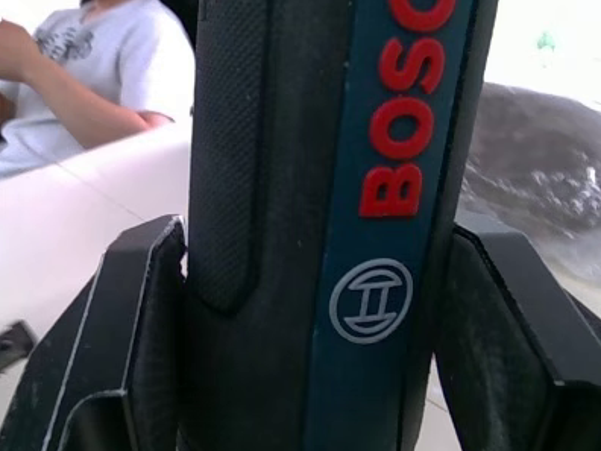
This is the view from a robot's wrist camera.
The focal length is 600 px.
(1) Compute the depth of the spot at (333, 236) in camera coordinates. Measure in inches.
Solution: The estimated depth of the spot at (333, 236) from the camera is 2.7 inches.
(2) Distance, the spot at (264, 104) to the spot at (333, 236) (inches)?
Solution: The distance of the spot at (264, 104) from the spot at (333, 236) is about 0.6 inches.
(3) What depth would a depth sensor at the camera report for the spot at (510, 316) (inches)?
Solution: The depth of the spot at (510, 316) is 2.7 inches.
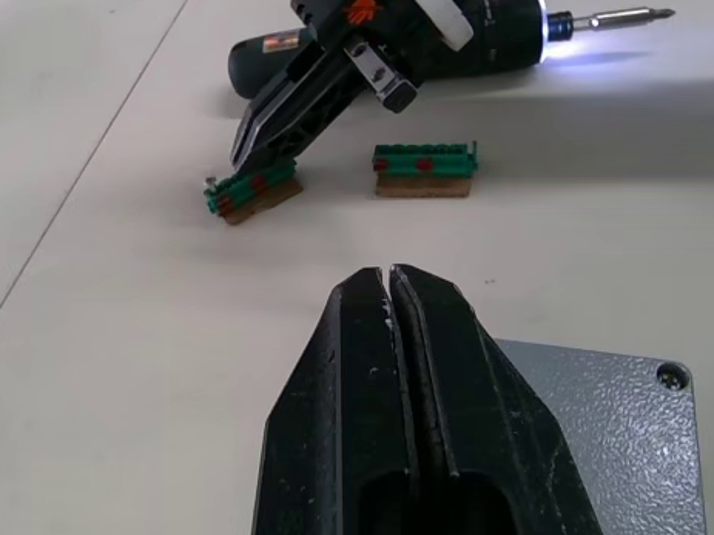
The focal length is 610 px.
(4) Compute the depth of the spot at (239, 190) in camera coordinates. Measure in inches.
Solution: The estimated depth of the spot at (239, 190) from the camera is 11.7 inches.
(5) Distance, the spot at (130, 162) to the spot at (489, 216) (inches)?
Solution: The distance of the spot at (130, 162) from the spot at (489, 216) is about 8.1 inches.
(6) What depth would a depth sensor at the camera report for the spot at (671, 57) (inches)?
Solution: The depth of the spot at (671, 57) is 13.0 inches.
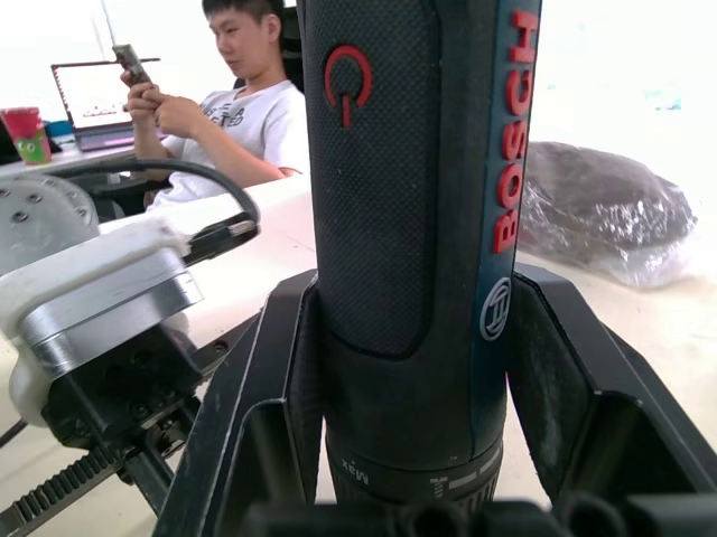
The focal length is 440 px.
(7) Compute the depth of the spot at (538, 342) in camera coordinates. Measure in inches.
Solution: The estimated depth of the spot at (538, 342) from the camera is 2.7 inches.
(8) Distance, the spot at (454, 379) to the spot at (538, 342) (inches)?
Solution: The distance of the spot at (454, 379) from the spot at (538, 342) is about 0.6 inches.
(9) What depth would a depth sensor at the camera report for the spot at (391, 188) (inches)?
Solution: The depth of the spot at (391, 188) is 2.5 inches.
